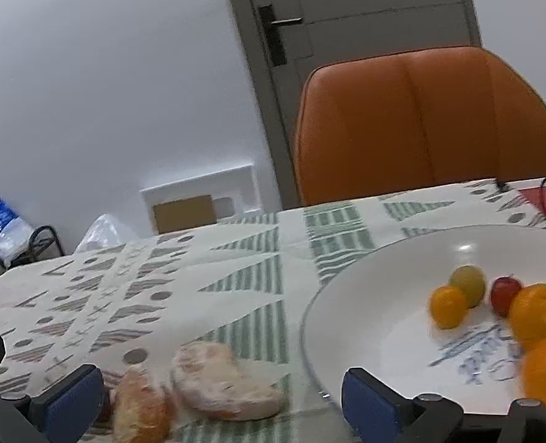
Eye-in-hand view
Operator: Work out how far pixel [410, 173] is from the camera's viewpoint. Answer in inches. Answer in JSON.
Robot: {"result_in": 29.7}
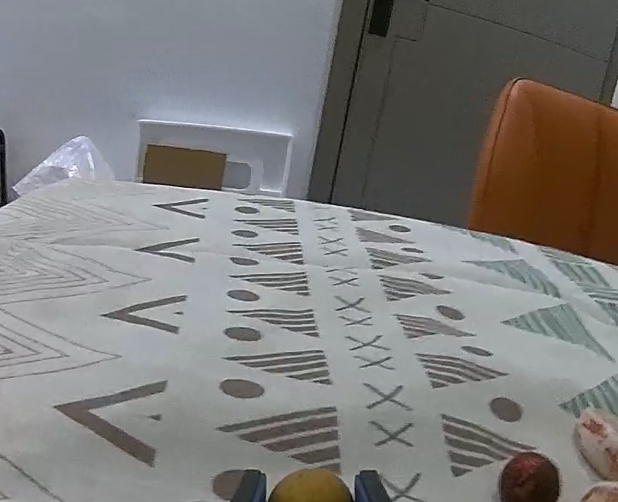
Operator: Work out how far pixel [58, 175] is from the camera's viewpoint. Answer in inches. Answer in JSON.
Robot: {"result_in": 57.3}
